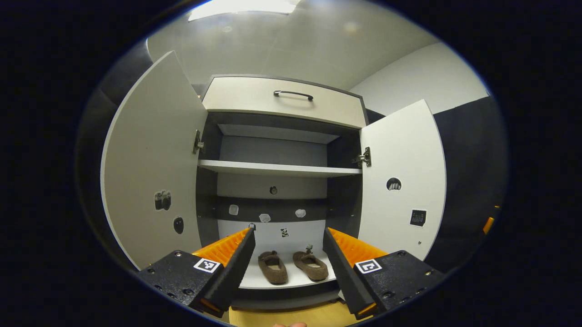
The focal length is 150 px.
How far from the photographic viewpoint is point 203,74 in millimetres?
704

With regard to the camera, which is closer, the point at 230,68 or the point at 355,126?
the point at 355,126

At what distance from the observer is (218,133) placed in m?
0.486

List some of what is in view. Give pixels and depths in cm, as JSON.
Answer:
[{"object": "shoe cabinet", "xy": [282, 97], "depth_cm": 36.8}]

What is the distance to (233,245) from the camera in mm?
105

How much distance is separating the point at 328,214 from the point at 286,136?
0.417 metres

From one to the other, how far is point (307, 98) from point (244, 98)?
0.589 feet

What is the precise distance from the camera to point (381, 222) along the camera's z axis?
0.299 m

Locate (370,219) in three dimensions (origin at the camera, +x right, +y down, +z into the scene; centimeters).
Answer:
(22.2, 17.3, 33.9)

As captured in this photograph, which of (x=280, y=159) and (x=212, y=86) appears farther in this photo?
(x=280, y=159)

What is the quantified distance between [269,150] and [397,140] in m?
0.470

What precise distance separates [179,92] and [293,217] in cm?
61.5

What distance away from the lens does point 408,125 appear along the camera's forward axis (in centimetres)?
24.5

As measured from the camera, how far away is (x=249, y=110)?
34.2cm

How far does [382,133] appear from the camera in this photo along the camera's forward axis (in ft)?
1.076

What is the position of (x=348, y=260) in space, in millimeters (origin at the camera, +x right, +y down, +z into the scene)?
(43, 81, 81)

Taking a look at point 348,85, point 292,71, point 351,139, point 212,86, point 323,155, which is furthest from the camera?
point 348,85

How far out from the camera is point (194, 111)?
10.00 inches
